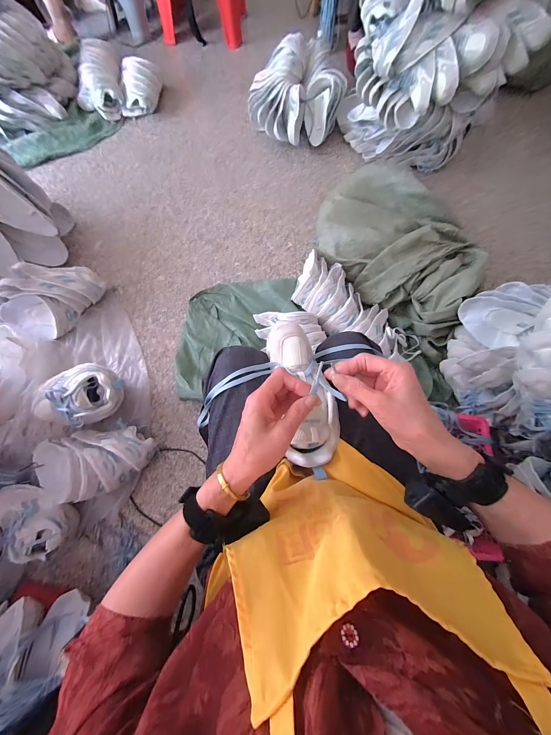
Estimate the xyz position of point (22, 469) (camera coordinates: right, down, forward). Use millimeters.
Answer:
(-748, 301, 769)

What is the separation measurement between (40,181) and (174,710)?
68.19 inches

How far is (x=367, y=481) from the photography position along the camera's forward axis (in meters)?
0.381

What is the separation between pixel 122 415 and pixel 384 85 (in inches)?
57.85

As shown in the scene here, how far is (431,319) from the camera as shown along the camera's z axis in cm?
85.5

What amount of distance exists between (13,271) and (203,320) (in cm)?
58.0

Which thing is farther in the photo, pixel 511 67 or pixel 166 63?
pixel 166 63

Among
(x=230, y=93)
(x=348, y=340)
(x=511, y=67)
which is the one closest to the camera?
(x=348, y=340)

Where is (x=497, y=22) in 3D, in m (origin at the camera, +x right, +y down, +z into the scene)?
(0.633, -0.980, 0.739)

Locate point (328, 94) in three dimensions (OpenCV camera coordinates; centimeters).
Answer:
(22.6, -115.3, 109.7)

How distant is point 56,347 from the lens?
0.891 metres

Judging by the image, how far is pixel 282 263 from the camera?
3.394ft

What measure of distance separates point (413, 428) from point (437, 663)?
0.165 meters

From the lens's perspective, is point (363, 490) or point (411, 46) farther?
point (411, 46)

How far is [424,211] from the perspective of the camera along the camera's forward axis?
90.7 cm

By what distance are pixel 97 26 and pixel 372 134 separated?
1709mm

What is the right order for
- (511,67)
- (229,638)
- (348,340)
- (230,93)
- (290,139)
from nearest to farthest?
(229,638) → (348,340) → (511,67) → (290,139) → (230,93)

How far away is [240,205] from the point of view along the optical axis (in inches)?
44.10

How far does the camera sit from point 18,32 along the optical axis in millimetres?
1032

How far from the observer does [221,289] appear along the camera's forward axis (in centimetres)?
99.1

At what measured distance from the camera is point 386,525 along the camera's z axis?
0.287m

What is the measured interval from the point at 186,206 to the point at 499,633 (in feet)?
4.577

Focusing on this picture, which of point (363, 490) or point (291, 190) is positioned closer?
point (363, 490)
